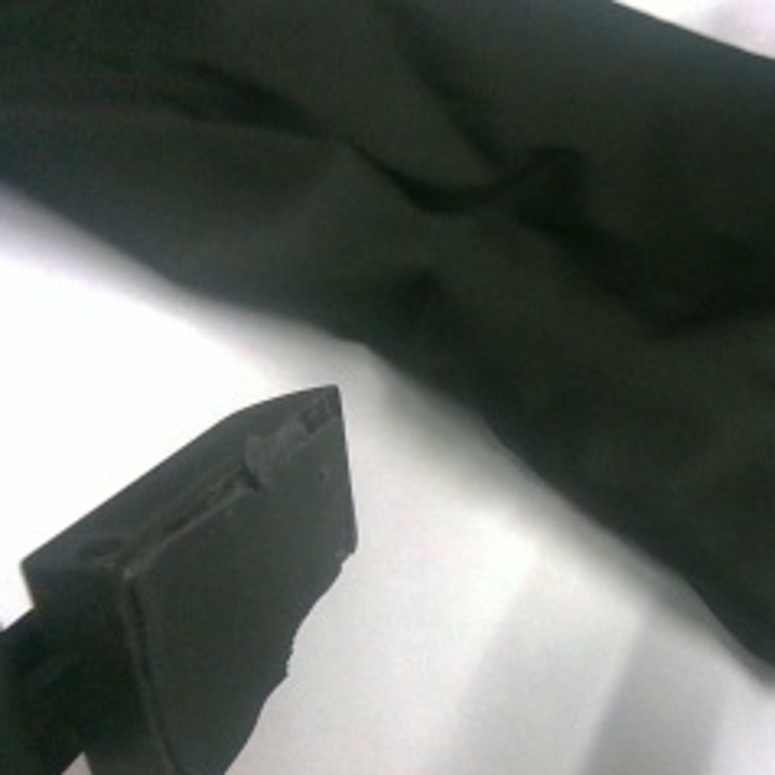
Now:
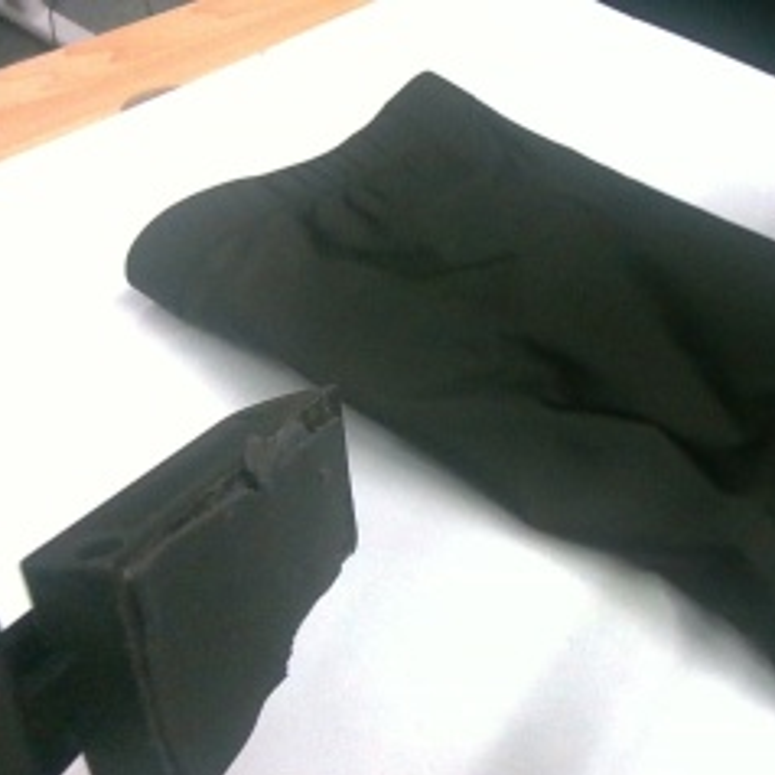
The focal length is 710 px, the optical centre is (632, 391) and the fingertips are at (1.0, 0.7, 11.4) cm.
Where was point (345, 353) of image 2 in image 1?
out of view
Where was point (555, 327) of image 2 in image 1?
[244, 48]
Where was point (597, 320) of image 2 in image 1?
[309, 45]
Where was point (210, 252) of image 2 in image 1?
out of view
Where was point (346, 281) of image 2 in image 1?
out of view
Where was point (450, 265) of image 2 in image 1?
out of view
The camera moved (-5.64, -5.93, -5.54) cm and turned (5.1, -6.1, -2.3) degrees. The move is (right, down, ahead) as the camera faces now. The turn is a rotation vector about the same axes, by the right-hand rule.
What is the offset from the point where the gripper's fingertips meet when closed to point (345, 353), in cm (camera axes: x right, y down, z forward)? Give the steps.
Same point in image 1: out of view, so can't triangulate
Depth by eye ≈ 25.2 cm
Right of the camera = (x - centre x) · depth / focal length = (345 - 632) · 25.2 / 710 = -10.2 cm
Down from the camera = (y - centre y) · depth / focal length = (353 - 391) · 25.2 / 710 = -1.3 cm
From the fingertips = (right, down, depth) - fingertips = (-10.2, -1.3, 25.2) - (1.0, 0.7, 11.4) = (-11.2, -2.0, 13.8) cm
Would closing now pinch that exact spot? no
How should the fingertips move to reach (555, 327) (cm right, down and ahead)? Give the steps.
Same point in image 1: (244, 48)
Lens distortion: small
Corrected for the turn = (244, 48) rotated by (-5.1, 6.1, 2.3) degrees = (361, 125)
Disparity in y = 125 - 327 = -202 px
Pixels from centre = 125 - 391 = -266 px
Depth = (focal length · move down - pixels from centre · move ahead) / disparity = (710 · (-5.93) - (-266) · (-5.54)) / (-202) = (-4210.3 - 1473.64) / (-202) = -5683.94 / (-202) = 28.1 cm
Right of the camera = (x - centre x) · depth / focal length = (555 - 632) · 28.1 / 710 = -3.0 cm
Down from the camera = (y - centre y) · depth / focal length = (327 - 391) · 28.1 / 710 = -2.5 cm
From the fingertips = (right, down, depth) - fingertips = (-3.0, -2.5, 28.1) - (1.0, 0.7, 11.4) = (-4.0, -3.2, 16.7) cm
Would closing now pinch that exact spot? no
